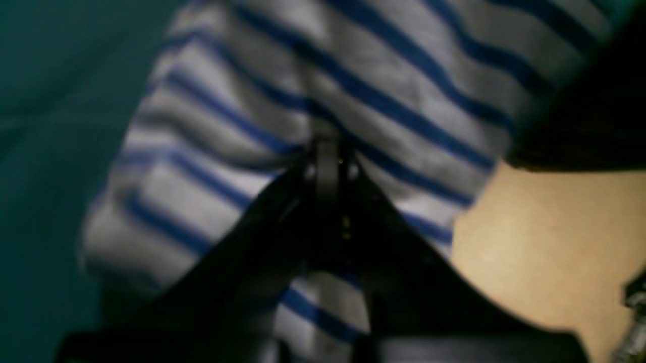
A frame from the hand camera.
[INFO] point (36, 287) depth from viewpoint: 0.118 metres
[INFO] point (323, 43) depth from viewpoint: 0.121 metres
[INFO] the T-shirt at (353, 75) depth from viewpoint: 0.123 metres
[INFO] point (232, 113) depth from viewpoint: 0.118 metres
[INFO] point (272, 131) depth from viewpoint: 0.123 metres
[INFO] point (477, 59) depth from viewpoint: 0.133 metres
